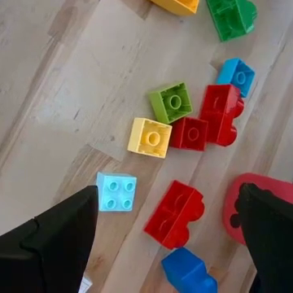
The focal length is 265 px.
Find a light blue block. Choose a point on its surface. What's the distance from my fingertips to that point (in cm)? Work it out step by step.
Where the fingertips would meet: at (168, 195), depth ≈ 11.0 cm
Light blue block: at (116, 193), depth ≈ 23.4 cm
Forward = object depth - fingertip depth = 23.4 - 11.0 = 12.4 cm
Right of the fingertips ≈ -3.5 cm
Down from the fingertips ≈ 2.0 cm
Distance = √(forward² + right² + down²) = √(12.4² + (-3.5)² + 2.0²) = 13.0 cm
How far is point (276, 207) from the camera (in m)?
0.081
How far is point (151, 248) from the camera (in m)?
0.284
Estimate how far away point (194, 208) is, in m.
0.267
